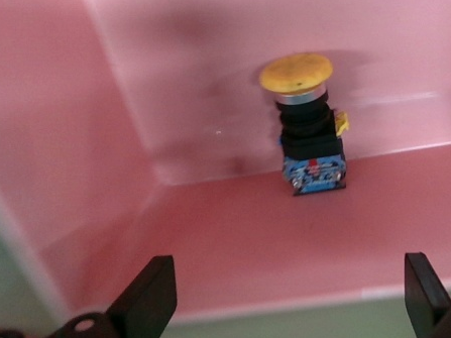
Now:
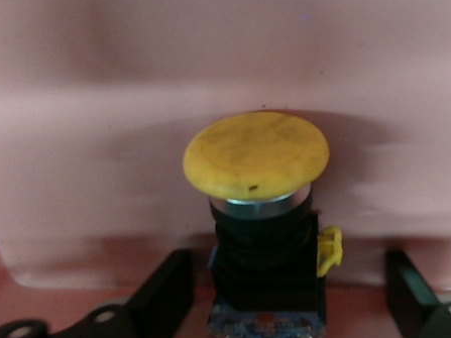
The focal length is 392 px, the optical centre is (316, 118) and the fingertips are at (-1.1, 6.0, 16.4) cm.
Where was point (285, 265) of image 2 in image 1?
[320, 135]
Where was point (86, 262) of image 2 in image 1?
[202, 159]
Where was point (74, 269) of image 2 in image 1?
[194, 162]
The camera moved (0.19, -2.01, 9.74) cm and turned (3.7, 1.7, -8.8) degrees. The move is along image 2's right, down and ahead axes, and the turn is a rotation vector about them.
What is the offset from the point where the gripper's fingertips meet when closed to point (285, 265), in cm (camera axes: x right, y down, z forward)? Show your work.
Match in image 1: (320, 135)
Lens distortion: small
With the camera's turn undone = (320, 135) rotated by (-3.7, -1.7, 8.8) degrees = (304, 160)
Shift in y = 160 - 265 = -105 px
Pixels from centre = 160 - 118 = 42 px
Depth = (focal length · move down - pixels from centre · move ahead) / shift = (392 · (-2.01) - 42 · 9.74) / (-105) = (-787.92 - 409.08) / (-105) = -1197 / (-105) = 11.4 cm
Right of the camera = (x - centre x) · depth / focal length = (285 - 316) · 11.4 / 392 = -0.9 cm
Down from the camera = (y - centre y) · depth / focal length = (265 - 118) · 11.4 / 392 = 4.3 cm
From the fingertips = (right, down, depth) - fingertips = (-0.9, 4.3, 11.4) - (-1.1, 6.0, 16.4) = (0.2, -1.7, -5.0) cm
Would closing now pinch that exact spot? no
